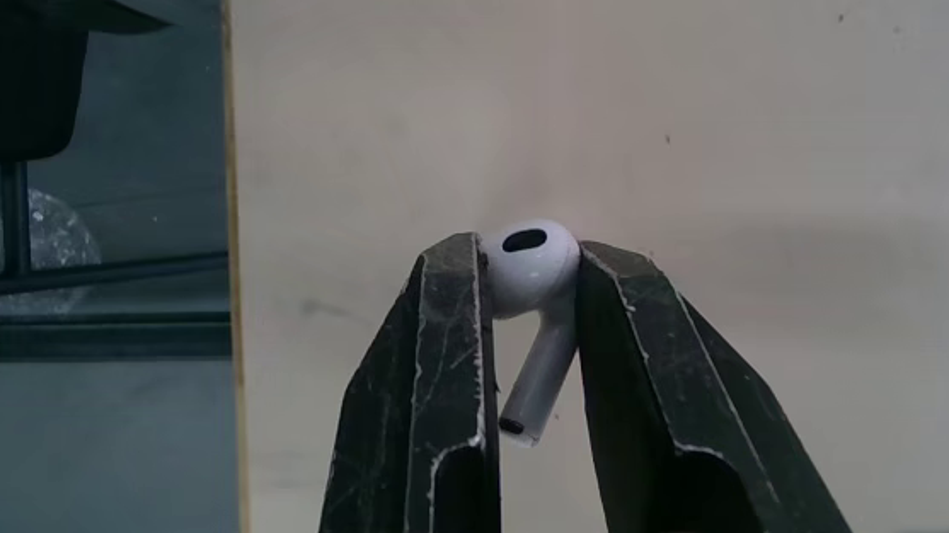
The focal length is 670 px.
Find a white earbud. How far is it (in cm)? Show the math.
Position in the image: (535, 252)
Opposite edges: (529, 222), (547, 420)
Size in the image = √((547 − 529)² + (420 − 222)²) = 199 px
Real size ≈ 2.9 cm
Depth = focal length × real size ÷ size in the image = 670 × 2.9 ÷ 199 = 9.8 cm
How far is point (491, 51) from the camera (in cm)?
10.3
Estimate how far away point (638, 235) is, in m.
0.101
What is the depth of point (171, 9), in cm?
24.5
